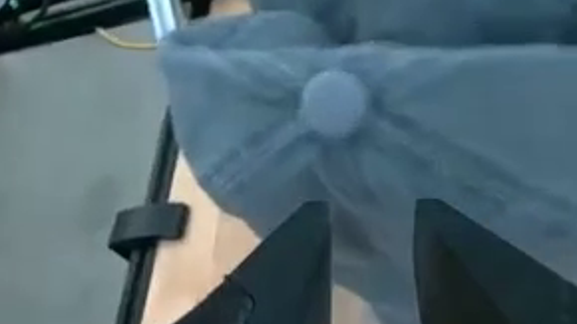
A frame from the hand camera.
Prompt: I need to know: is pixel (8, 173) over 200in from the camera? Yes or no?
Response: no

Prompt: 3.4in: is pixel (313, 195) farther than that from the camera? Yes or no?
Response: yes

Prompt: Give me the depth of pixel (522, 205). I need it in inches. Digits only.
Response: 6.3

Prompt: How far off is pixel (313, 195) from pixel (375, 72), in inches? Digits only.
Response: 1.6

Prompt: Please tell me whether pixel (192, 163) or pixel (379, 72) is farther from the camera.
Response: pixel (192, 163)

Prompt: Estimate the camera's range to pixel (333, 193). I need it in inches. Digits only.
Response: 6.9

